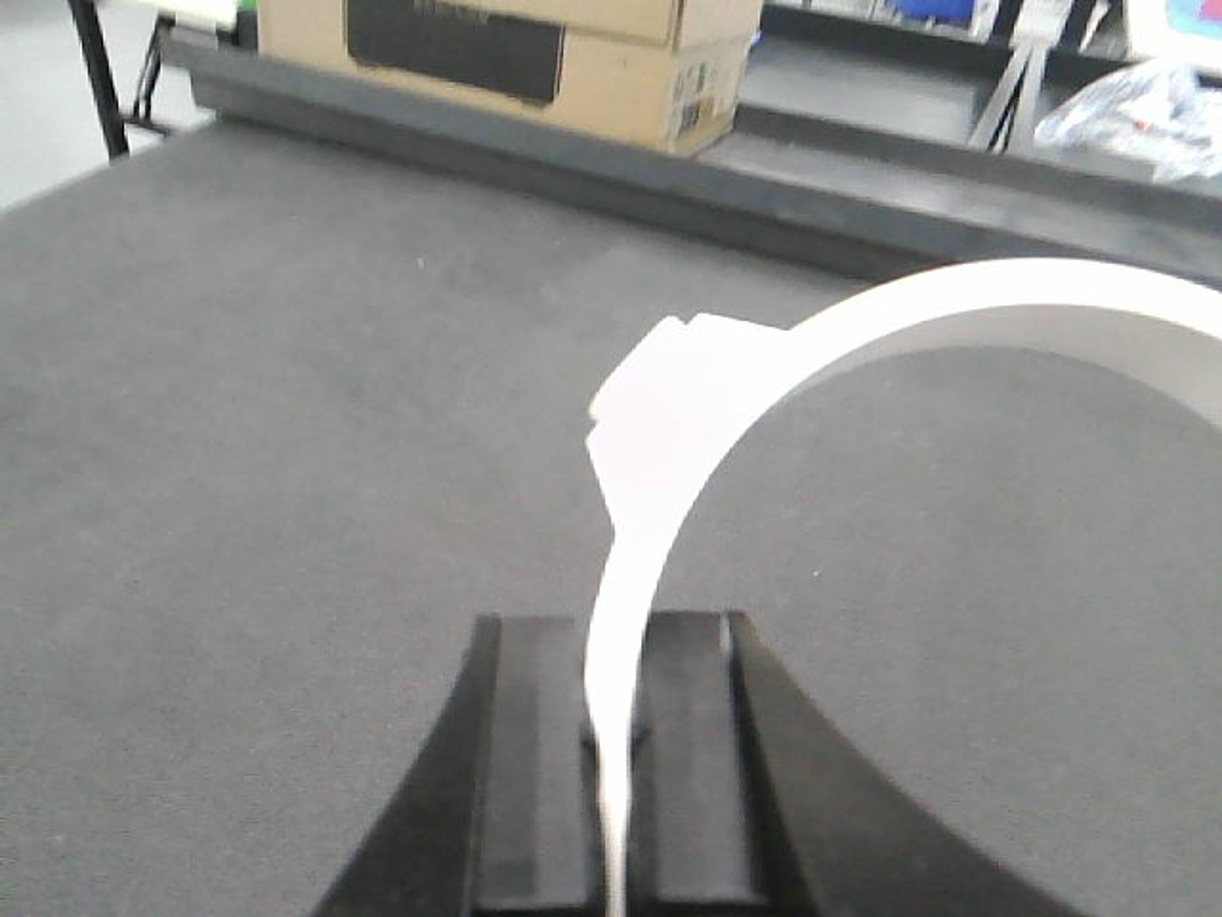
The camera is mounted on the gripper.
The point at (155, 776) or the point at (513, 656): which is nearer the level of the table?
It's the point at (155, 776).
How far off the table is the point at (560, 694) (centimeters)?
Its height is 33.1cm.
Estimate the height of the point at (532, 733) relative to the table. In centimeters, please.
Its height is 33.2cm.
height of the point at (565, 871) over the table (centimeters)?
Its height is 33.5cm.
